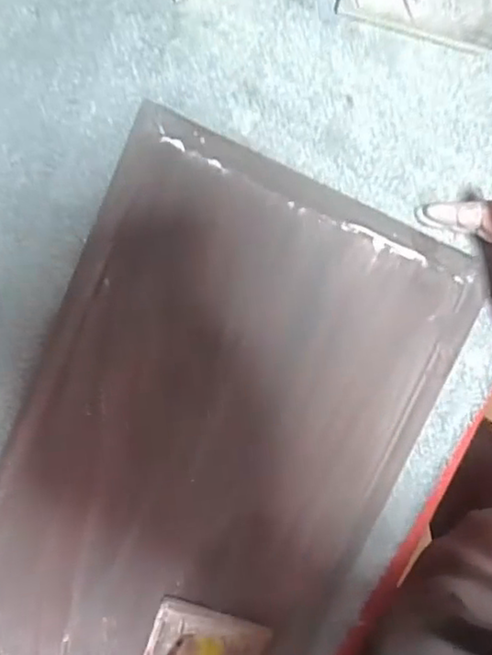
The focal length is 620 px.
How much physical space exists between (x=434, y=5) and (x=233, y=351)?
1.001 ft

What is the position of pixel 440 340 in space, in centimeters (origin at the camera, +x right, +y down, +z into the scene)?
(16.0, 1.3, 51.0)

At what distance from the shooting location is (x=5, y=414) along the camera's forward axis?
51.8cm

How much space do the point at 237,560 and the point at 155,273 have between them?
24.5 cm

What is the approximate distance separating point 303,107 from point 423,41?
105 millimetres

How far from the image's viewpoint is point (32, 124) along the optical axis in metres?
0.526

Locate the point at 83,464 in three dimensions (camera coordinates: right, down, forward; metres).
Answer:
(-0.131, 0.114, 0.501)

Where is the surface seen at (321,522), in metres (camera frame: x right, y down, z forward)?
(0.064, 0.165, 0.503)

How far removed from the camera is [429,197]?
0.524m

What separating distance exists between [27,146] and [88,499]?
11.23 inches

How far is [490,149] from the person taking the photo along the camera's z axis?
52.1 centimetres

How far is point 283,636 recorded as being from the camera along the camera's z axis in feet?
1.673

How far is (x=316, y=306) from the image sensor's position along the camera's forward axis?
0.504 m

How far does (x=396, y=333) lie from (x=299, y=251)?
0.335 ft

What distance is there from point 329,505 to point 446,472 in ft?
0.359

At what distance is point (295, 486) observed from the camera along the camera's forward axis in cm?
50.2

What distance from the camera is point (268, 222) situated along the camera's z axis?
0.506m

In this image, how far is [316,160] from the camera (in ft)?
1.717
